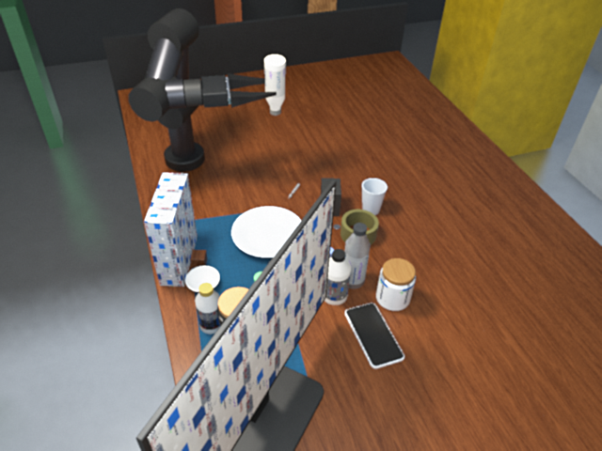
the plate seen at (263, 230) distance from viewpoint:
4.7 feet.
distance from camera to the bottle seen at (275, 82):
4.3 feet.
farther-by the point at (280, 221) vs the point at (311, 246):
1.6 feet.
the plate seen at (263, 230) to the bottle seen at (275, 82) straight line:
1.3 feet.
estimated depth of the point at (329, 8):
8.1 feet.
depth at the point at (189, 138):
5.1 feet.
